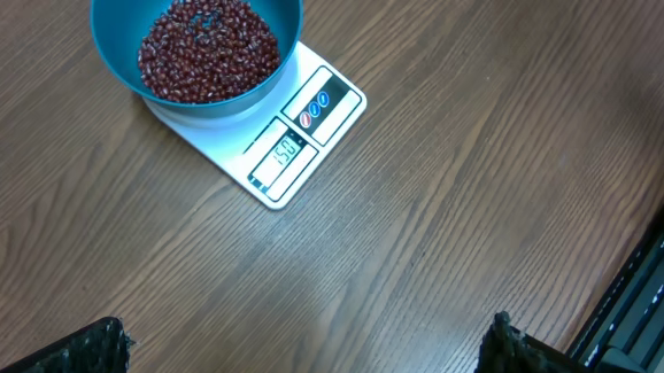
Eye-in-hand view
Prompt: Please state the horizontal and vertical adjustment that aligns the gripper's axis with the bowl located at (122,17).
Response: Left by 161 mm, then up by 79 mm

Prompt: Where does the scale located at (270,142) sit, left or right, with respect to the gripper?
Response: Left

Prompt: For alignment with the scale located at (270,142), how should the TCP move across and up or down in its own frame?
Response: Left by 37 mm, then down by 31 mm

